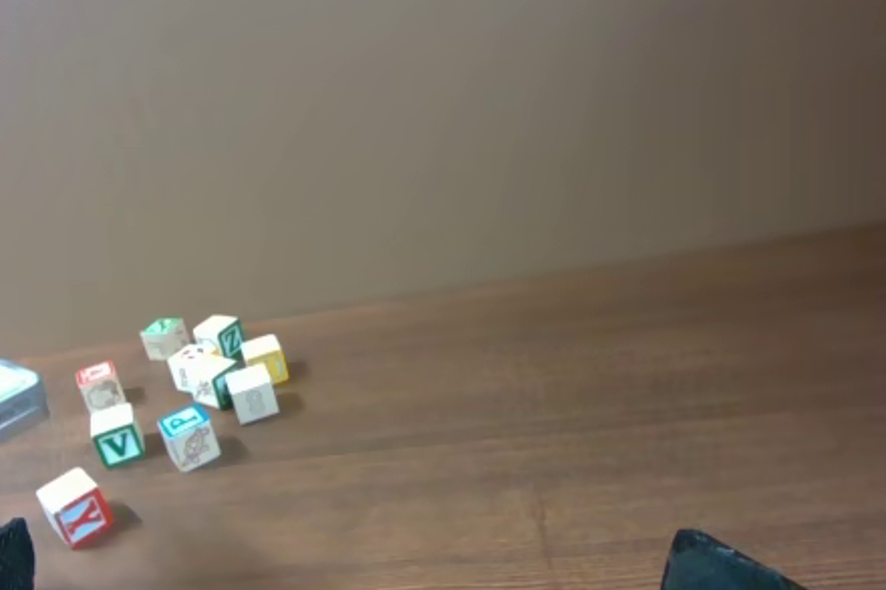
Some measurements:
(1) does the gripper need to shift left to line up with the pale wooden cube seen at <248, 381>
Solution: Yes.
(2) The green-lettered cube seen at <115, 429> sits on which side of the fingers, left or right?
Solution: Left.
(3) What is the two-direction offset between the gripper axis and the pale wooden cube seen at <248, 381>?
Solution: Left by 7.5 cm, then down by 16.7 cm.
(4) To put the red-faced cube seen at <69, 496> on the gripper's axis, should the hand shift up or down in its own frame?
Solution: Down.
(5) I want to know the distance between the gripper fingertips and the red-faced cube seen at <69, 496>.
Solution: Approx. 33.8 cm.
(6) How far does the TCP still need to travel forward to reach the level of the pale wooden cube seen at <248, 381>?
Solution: Approx. 34.4 cm.
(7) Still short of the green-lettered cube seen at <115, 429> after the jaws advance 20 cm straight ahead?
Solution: Yes.
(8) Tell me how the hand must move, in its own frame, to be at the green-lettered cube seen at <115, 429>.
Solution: Left by 16.4 cm, then down by 18.6 cm, then forward by 30.8 cm.
